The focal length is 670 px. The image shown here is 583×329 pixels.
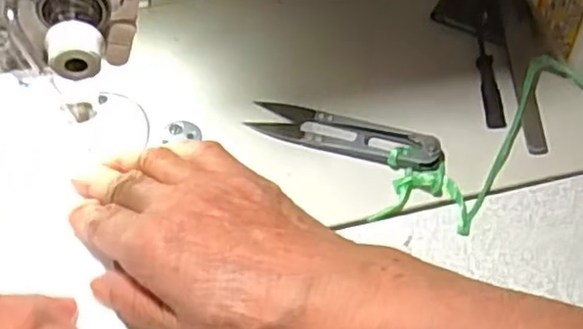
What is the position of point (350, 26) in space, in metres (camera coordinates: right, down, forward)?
(0.035, -0.080, 0.391)

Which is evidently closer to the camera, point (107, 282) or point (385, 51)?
point (107, 282)

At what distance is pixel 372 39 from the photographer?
38.3cm

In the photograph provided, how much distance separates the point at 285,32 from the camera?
39.0 centimetres

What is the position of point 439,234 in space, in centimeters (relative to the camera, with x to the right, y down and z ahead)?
(6.9, 3.3, 30.8)

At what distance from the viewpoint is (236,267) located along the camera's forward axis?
25.5 cm

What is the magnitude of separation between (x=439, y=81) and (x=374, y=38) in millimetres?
49

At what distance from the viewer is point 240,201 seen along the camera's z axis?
279 mm

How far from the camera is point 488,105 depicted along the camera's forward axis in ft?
1.119

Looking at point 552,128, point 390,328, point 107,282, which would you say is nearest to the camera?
point 390,328

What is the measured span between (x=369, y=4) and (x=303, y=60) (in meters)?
0.058

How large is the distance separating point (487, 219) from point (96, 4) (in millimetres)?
193

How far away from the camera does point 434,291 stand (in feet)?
0.807

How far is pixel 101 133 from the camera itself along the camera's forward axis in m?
0.355

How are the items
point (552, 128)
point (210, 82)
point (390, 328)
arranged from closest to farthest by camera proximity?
point (390, 328), point (552, 128), point (210, 82)

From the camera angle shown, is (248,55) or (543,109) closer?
(543,109)

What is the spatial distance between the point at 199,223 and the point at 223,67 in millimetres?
137

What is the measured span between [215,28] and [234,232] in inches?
6.61

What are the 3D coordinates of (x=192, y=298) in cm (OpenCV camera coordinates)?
(-3.7, 5.0, 25.1)

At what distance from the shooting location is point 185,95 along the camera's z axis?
0.367m

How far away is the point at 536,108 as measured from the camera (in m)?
0.343

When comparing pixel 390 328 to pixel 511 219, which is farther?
pixel 511 219

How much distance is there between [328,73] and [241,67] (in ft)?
0.159
